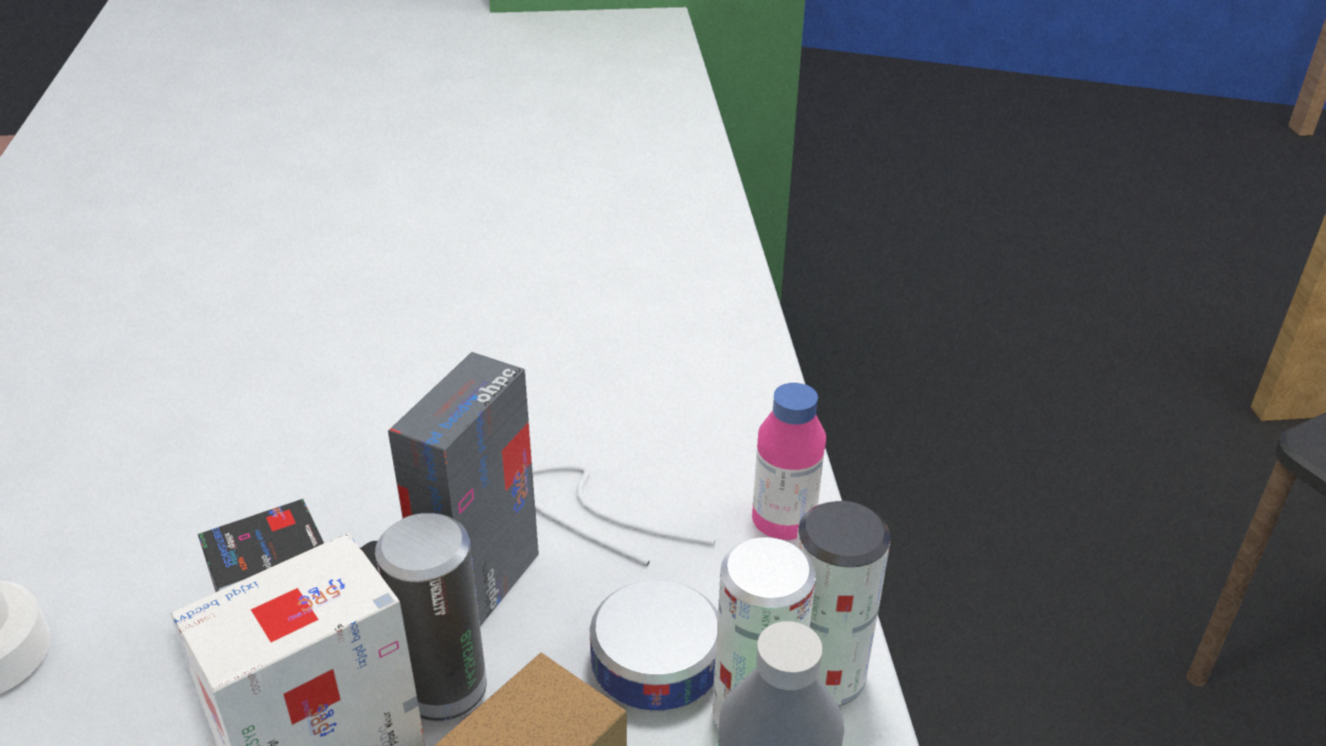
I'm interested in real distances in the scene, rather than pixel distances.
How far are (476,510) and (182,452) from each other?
0.32 metres

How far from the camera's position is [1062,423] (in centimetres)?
229.4

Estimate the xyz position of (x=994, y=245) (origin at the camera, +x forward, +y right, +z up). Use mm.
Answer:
(2794, 754, 290)

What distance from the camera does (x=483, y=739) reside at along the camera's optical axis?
694mm

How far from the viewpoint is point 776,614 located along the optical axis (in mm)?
668

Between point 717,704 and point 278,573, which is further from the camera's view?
point 717,704

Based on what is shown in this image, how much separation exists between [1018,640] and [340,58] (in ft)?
4.24

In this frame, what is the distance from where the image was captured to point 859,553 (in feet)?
2.27

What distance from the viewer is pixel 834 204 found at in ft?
9.63

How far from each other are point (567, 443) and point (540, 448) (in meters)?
0.02

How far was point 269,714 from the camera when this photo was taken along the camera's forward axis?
0.61 metres

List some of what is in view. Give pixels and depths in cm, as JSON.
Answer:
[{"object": "bottle", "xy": [788, 462], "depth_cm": 84.1}]

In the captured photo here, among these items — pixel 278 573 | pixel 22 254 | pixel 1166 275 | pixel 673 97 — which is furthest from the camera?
pixel 1166 275

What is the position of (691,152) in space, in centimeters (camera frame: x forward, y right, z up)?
(135.9, 3.2, 24.4)

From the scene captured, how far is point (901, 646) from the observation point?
1.87 m

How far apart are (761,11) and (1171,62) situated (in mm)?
2158

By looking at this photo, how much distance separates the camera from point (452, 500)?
28.87 inches

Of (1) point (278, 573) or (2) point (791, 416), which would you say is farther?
(2) point (791, 416)
